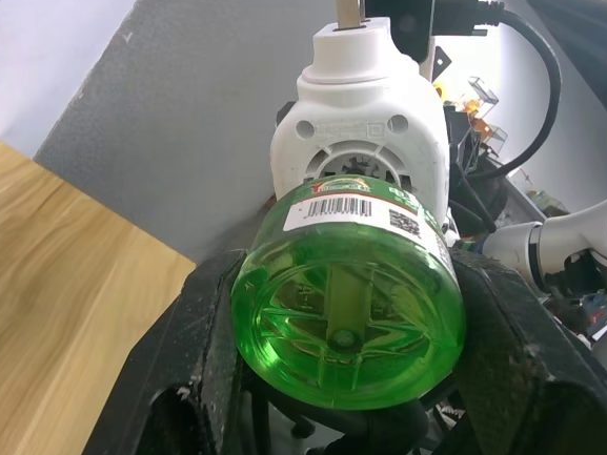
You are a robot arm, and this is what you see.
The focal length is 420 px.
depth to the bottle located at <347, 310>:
7.8 cm
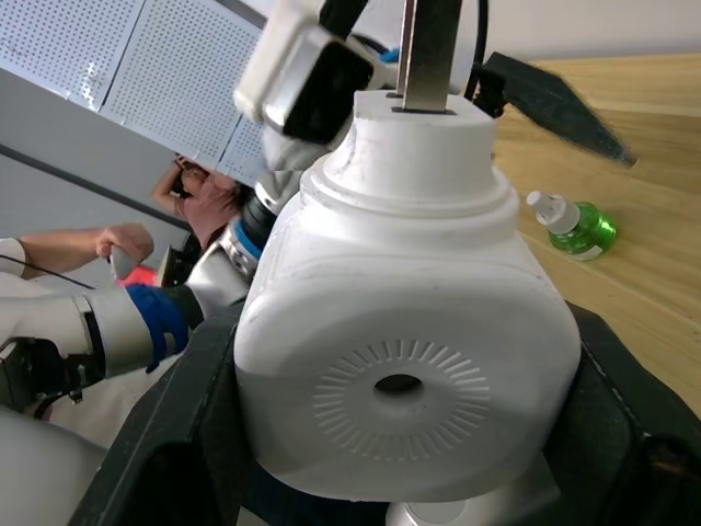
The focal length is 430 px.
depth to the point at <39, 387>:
27.8 cm
